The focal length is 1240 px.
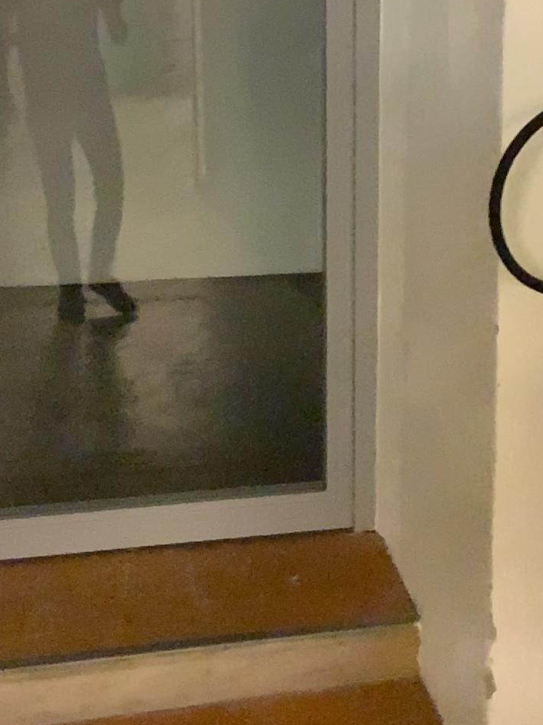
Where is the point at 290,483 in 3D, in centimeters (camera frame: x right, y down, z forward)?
(4, 27, 286)

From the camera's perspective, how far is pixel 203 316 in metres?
4.54

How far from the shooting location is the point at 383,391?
2.62 metres

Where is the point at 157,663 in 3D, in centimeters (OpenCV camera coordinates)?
(-21, 56, 243)

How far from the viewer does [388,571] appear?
2631 millimetres

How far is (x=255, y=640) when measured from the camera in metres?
2.48

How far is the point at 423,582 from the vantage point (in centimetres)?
238

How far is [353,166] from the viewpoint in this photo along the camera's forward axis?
257 cm

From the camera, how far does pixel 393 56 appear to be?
89.9 inches

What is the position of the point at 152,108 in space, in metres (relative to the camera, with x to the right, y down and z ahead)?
(-0.46, -0.96, 4.64)

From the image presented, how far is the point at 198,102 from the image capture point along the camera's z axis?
465 cm

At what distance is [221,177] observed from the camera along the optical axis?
15.7 ft
